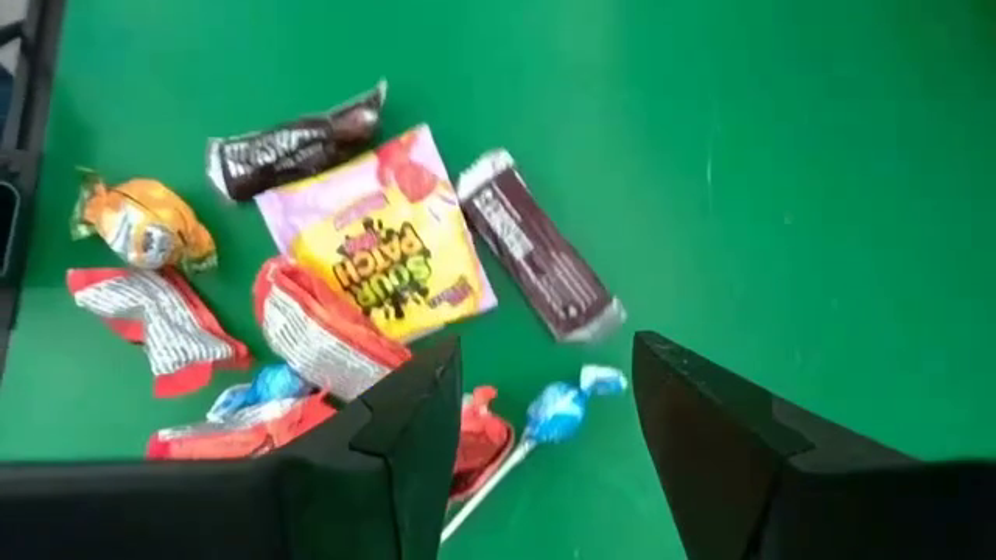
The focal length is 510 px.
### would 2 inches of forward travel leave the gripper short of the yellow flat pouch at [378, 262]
yes

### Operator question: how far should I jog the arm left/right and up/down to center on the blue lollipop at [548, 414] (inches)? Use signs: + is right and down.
0.4, 2.3

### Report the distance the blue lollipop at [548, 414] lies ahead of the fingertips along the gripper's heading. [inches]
2.5

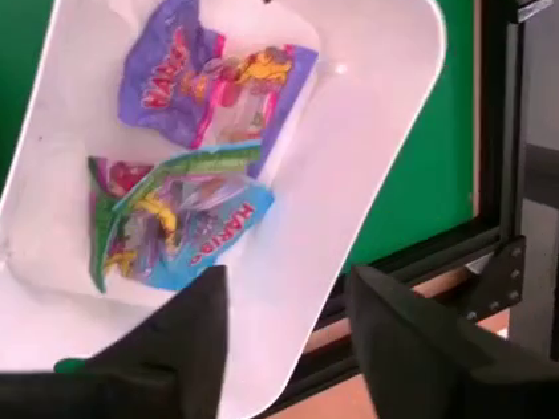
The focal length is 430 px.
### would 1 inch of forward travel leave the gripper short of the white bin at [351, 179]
yes

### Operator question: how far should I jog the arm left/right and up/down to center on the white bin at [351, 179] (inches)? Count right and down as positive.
1.4, -0.2

